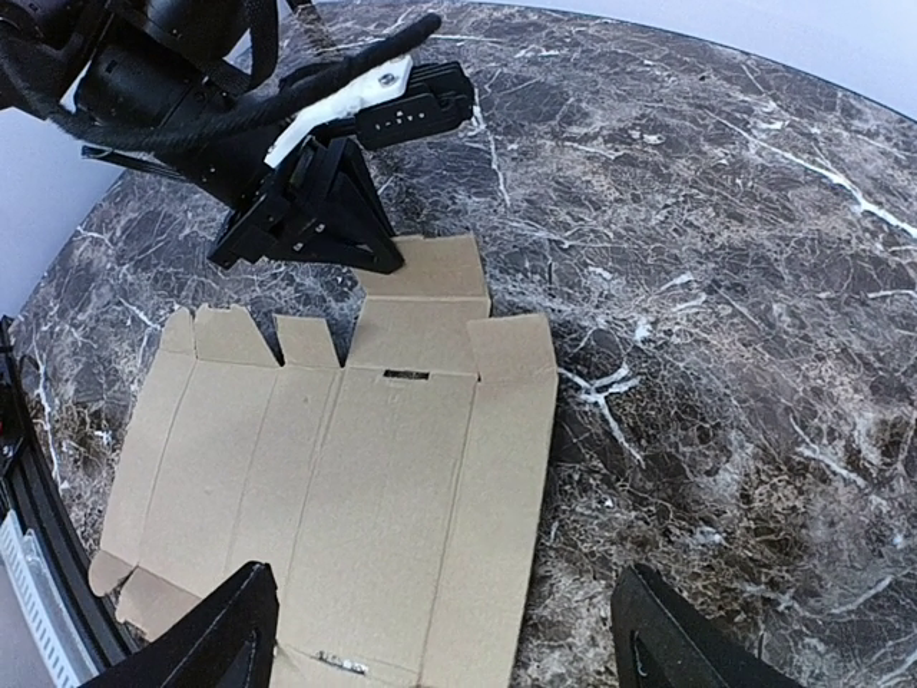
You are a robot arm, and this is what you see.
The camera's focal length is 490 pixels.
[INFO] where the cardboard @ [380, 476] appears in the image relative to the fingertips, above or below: above
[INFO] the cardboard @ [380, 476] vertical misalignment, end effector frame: down by 9.8 centimetres
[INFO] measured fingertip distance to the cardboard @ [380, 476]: 18.4 centimetres
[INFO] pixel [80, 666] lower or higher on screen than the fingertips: lower
